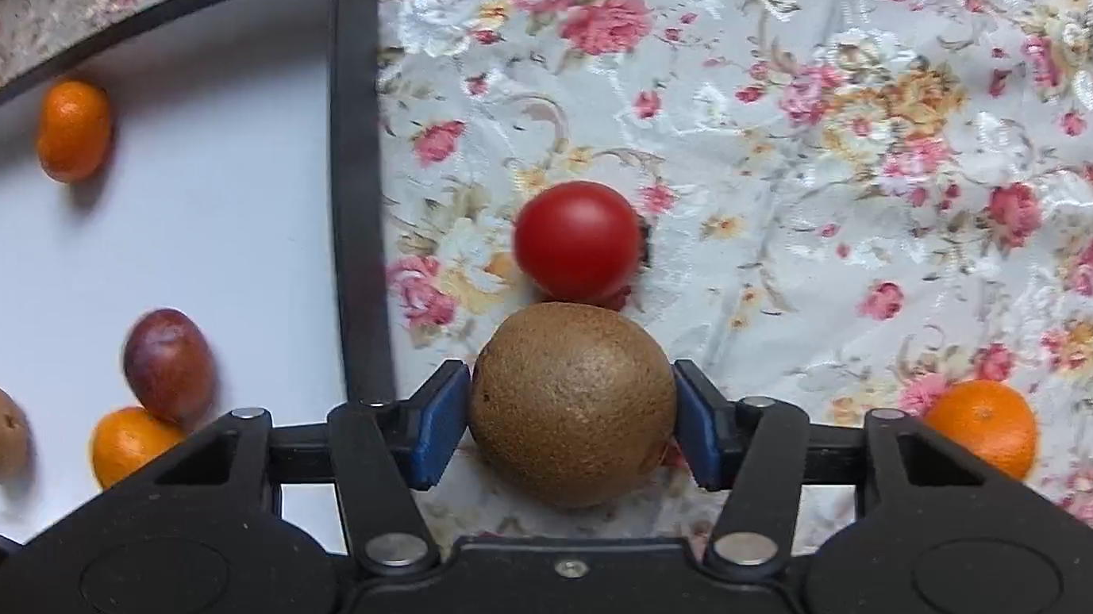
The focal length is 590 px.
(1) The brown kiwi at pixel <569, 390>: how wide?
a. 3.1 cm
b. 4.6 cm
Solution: b
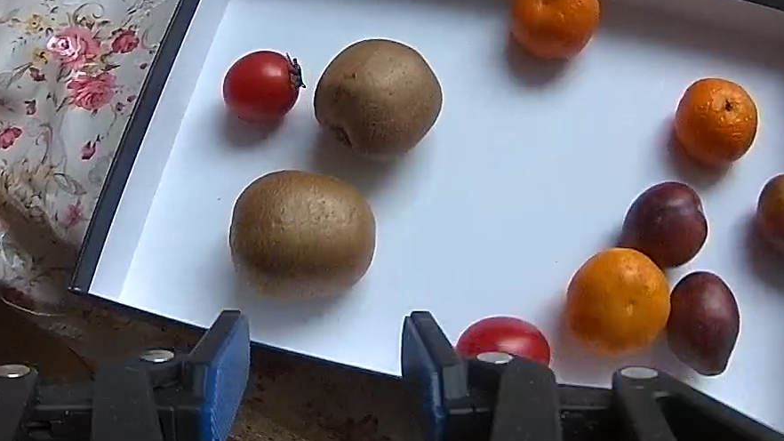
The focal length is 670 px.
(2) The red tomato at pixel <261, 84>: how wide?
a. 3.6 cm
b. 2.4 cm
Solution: a
